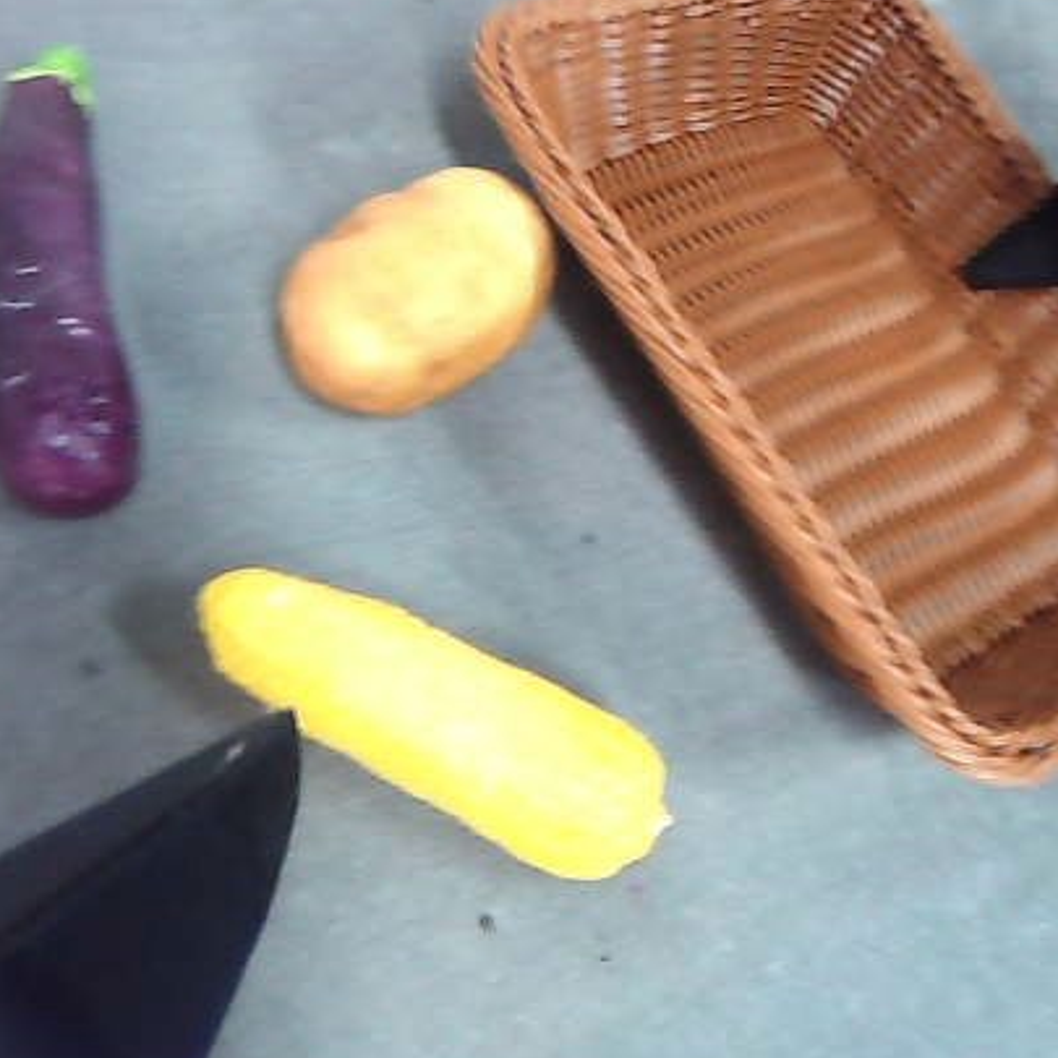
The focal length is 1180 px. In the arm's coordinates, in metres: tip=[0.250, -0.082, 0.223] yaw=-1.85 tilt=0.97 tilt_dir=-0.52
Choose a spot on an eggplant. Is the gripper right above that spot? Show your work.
Eggplant: pixel (50, 291)
Going straight down, the gripper lands at: (432, 1041)
Gap right in the picture ≈ -0.131 m
Gap up in the picture ≈ 0.176 m
Picture right, in the arm's axes = (cos(yaw), sin(yaw)) = (cos(-1.85), sin(-1.85)) = (-0.276, -0.961)
Picture up, in the arm's axes = (-sin(yaw), cos(yaw)) = (0.961, -0.276)
Move = gap right × picture right + gap up × picture up = -0.131 × (-0.276, -0.961) + 0.176 × (0.961, -0.276) = (0.205, 0.077) m
New position = tip + move = (0.250, -0.082) + (0.205, 0.077) = (0.455, -0.005) m
Distance to move = √(0.205² + 0.077²) = 0.219 m
Lined up (within 0.02 m)? 0.219 ≥ 0.02, so no
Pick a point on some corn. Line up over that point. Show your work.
Corn: pixel (434, 722)
Going straight down, the gripper lands at: (432, 1041)
Gap right in the picture ≈ -0.014 m
Gap up in the picture ≈ 0.069 m
Picture right, in the arm's axes = (cos(yaw), sin(yaw)) = (cos(-1.85), sin(-1.85)) = (-0.276, -0.961)
Picture up, in the arm's axes = (-sin(yaw), cos(yaw)) = (0.961, -0.276)
Move = gap right × picture right + gap up × picture up = -0.014 × (-0.276, -0.961) + 0.069 × (0.961, -0.276) = (0.070, -0.006) m
New position = tip + move = (0.250, -0.082) + (0.070, -0.006) = (0.320, -0.088) m
Distance to move = √(0.070² + (-0.006)²) = 0.070 m
Lined up before the move (within 0.02 m)? 0.070 ≥ 0.02, so no
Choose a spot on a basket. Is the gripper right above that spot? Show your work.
Basket: pixel (894, 346)
Going straight down, the gripper lands at: (432, 1041)
Gap right in the picture ≈ 0.150 m
Gap up in the picture ≈ 0.257 m
Picture right, in the arm's axes = (cos(yaw), sin(yaw)) = (cos(-1.85), sin(-1.85)) = (-0.276, -0.961)
Picture up, in the arm's axes = (-sin(yaw), cos(yaw)) = (0.961, -0.276)
Move = gap right × picture right + gap up × picture up = 0.150 × (-0.276, -0.961) + 0.257 × (0.961, -0.276) = (0.206, -0.215) m
New position = tip + move = (0.250, -0.082) + (0.206, -0.215) = (0.456, -0.297) m
Distance to move = √(0.206² + (-0.215)²) = 0.298 m
Lined up (within 0.02 m)? 0.298 ≥ 0.02, so no
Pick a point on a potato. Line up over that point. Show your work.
Potato: pixel (414, 286)
Going straight down, the gripper lands at: (432, 1041)
Gap right in the picture ≈ -0.037 m
Gap up in the picture ≈ 0.192 m
Picture right, in the arm's axes = (cos(yaw), sin(yaw)) = (cos(-1.85), sin(-1.85)) = (-0.276, -0.961)
Picture up, in the arm's axes = (-sin(yaw), cos(yaw)) = (0.961, -0.276)
Move = gap right × picture right + gap up × picture up = -0.037 × (-0.276, -0.961) + 0.192 × (0.961, -0.276) = (0.195, -0.017) m
New position = tip + move = (0.250, -0.082) + (0.195, -0.017) = (0.445, -0.099) m
Distance to move = √(0.195² + (-0.017)²) = 0.196 m
Lined up before the move (within 0.02 m)? 0.196 ≥ 0.02, so no
